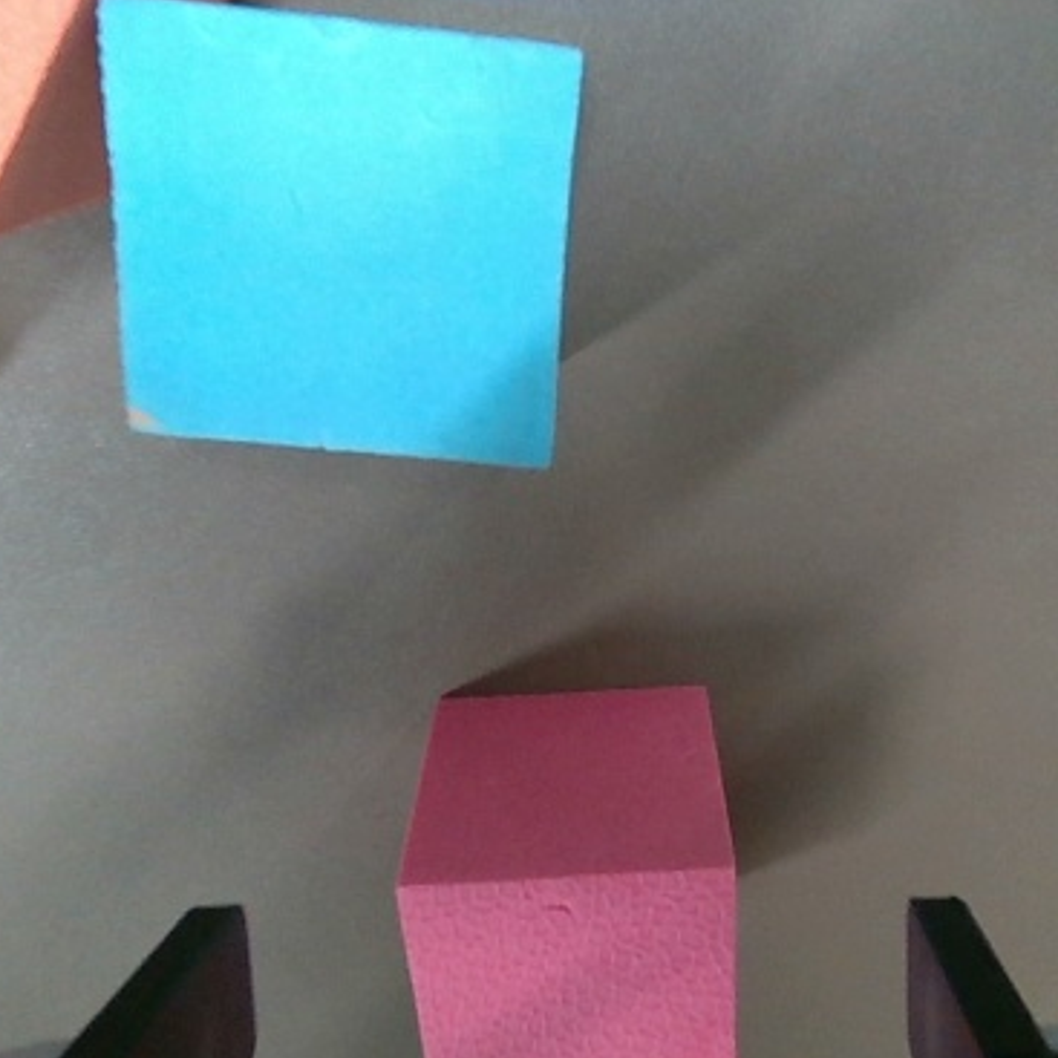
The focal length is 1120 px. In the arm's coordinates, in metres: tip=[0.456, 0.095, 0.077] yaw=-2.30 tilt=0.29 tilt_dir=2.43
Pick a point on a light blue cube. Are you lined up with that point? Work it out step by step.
Light blue cube: at (344, 188)
Spot straight below the gripper: (599, 631)
Error right in the picture ≈ -0.030 m
Error up in the picture ≈ 0.101 m
Picture right, in the arm's axes = (cos(yaw), sin(yaw)) = (cos(-2.30), sin(-2.30)) = (-0.666, -0.746)
Picture up, in the arm's axes = (-sin(yaw), cos(yaw)) = (0.746, -0.666)
Move = error right * picture right + error up * picture up = -0.030 * (-0.666, -0.746) + 0.101 * (0.746, -0.666) = (0.095, -0.045) m
Goal = tip + move = (0.456, 0.095) + (0.095, -0.045) = (0.551, 0.050) m
Distance to move = sqrt(0.095^2 + (-0.045)^2) = 0.105 m
Lined up (within 0.02 m)? 0.105 >= 0.02, so no
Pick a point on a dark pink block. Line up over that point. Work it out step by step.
Dark pink block: at (569, 877)
Spot straight below the gripper: (599, 631)
Error right in the picture ≈ -0.004 m
Error up in the picture ≈ -0.017 m
Picture right, in the arm's axes = (cos(yaw), sin(yaw)) = (cos(-2.30), sin(-2.30)) = (-0.666, -0.746)
Picture up, in the arm's axes = (-sin(yaw), cos(yaw)) = (0.746, -0.666)
Move = error right * picture right + error up * picture up = -0.004 * (-0.666, -0.746) + (-0.017) * (0.746, -0.666) = (-0.010, 0.014) m
Goal = tip + move = (0.456, 0.095) + (-0.010, 0.014) = (0.446, 0.109) m
Distance to move = sqrt((-0.010)^2 + 0.014^2) = 0.017 m
Lined up before the move (within 0.02 m)? 0.017 < 0.02, so yes
